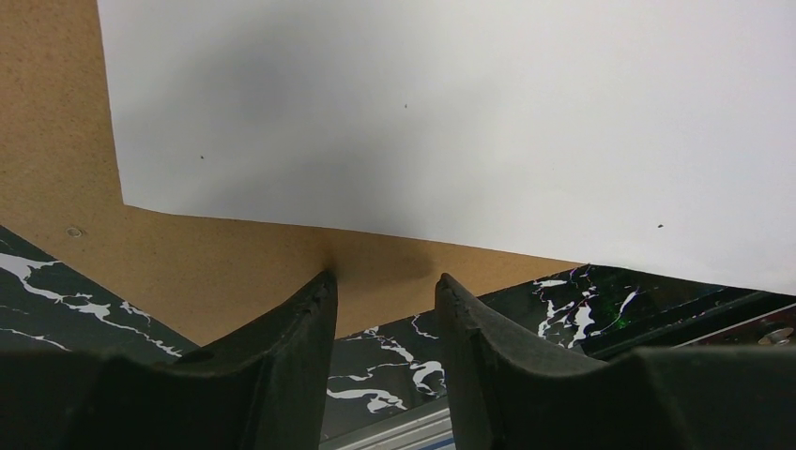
Relative to the gripper, the brown backing board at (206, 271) is on the left.
